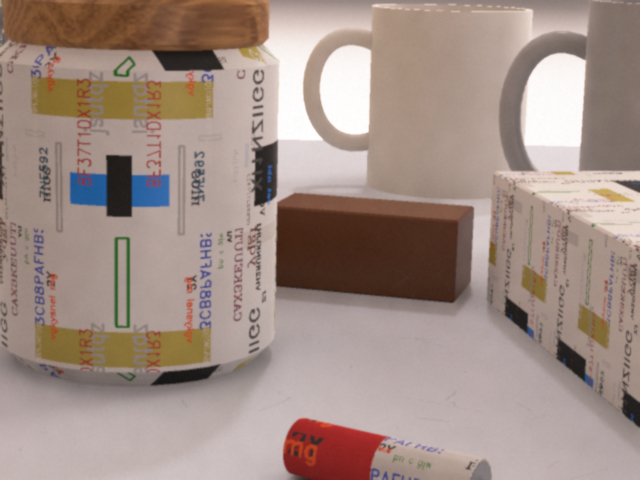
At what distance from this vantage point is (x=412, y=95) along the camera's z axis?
2.435 feet

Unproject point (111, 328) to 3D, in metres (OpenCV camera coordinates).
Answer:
(-0.060, 0.026, 0.411)

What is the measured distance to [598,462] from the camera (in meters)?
0.368

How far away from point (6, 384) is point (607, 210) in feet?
0.633

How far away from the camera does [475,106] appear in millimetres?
739

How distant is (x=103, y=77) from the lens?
39.6cm

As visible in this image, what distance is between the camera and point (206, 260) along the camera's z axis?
0.415 m

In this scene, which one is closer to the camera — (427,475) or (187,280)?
(427,475)

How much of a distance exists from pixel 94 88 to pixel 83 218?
0.123 ft

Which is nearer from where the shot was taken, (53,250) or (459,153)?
(53,250)

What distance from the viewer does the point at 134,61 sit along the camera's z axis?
1.306ft

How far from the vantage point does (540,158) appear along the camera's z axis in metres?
0.901

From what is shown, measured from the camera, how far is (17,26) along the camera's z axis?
41.2 cm

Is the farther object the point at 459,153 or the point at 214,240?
the point at 459,153

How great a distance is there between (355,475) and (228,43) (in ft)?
0.456

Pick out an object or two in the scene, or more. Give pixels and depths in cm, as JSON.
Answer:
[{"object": "jar", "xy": [137, 188], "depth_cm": 40.3}]

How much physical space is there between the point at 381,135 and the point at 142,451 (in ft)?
1.365

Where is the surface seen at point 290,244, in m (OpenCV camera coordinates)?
(-0.011, 0.002, 0.542)
